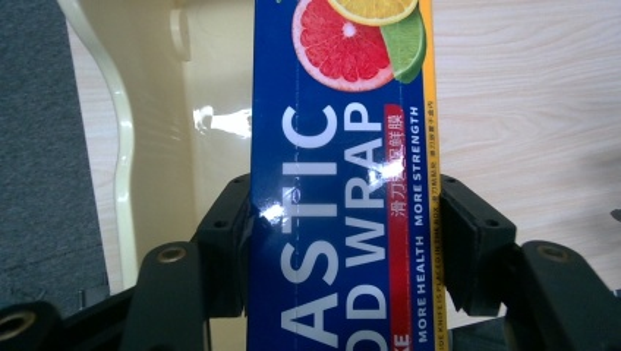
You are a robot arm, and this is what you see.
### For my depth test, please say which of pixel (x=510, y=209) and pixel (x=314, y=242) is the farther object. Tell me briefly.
Looks like pixel (x=510, y=209).

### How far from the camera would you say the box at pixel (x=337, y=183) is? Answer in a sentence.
The camera is 8.7 centimetres from the box at pixel (x=337, y=183).

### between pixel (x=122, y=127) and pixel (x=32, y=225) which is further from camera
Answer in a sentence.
Pixel (x=32, y=225) sits farther back.

